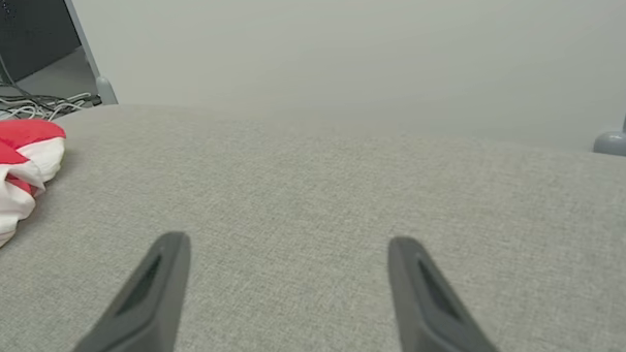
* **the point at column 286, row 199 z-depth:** 34.0 cm.
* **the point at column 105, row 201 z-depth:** 37.4 cm.
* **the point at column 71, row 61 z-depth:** 212.5 cm.
